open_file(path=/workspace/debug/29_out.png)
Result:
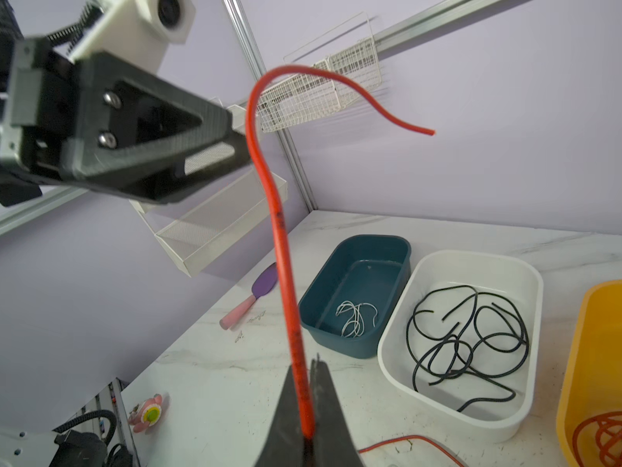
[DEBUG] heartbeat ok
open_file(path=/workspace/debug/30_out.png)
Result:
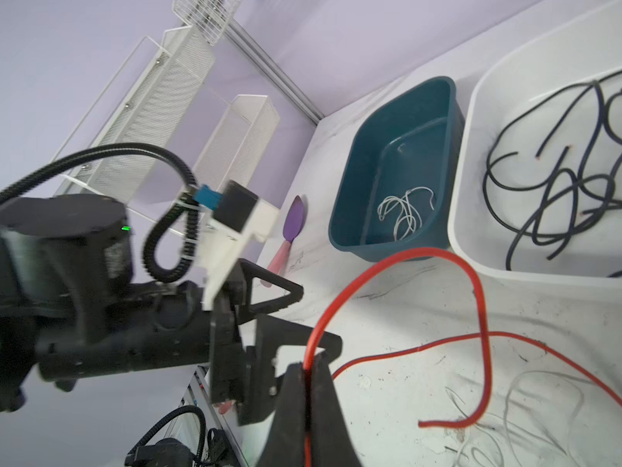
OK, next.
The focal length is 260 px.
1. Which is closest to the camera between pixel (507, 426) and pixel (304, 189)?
Pixel (507, 426).
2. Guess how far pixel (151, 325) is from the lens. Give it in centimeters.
18.5 cm.
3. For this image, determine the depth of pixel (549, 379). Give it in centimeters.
20.3 cm.
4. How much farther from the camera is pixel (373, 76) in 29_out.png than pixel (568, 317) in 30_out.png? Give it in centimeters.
34.0 cm.
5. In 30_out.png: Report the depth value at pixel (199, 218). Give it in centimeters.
20.0 cm.
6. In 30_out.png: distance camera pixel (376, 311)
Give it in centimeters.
33.9 cm.
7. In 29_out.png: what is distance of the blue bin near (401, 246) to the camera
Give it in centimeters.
53.4 cm.
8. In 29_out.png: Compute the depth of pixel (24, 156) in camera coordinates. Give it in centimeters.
12.0 cm.
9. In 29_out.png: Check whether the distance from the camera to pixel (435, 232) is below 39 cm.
Nope.
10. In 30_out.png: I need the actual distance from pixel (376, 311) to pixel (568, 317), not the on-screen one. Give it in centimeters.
17.7 cm.
